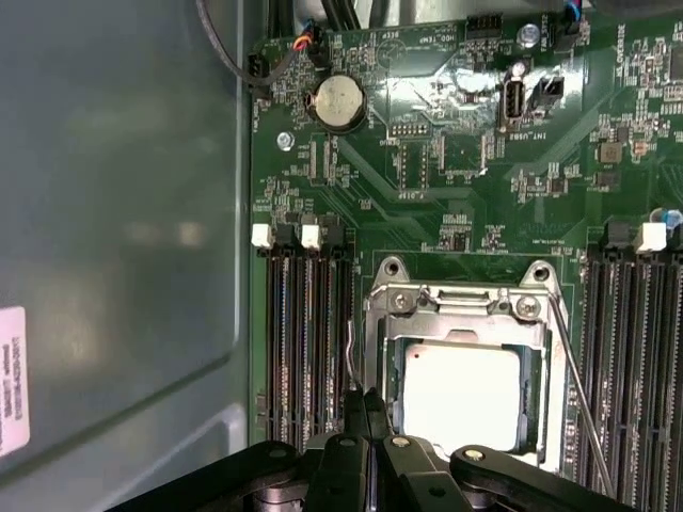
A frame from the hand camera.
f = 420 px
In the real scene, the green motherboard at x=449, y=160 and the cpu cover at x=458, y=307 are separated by 5.7 centimetres, point to point.
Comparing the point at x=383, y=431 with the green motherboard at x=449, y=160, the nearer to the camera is the point at x=383, y=431.
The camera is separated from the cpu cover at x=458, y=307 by 15.9 centimetres.
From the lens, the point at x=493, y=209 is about 16.0 centimetres away.
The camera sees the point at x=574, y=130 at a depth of 15.2 centimetres.
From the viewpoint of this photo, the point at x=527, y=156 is 15.6 centimetres away.
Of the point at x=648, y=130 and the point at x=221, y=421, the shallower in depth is the point at x=648, y=130.
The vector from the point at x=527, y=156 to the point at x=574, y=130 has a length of 1.8 centimetres.
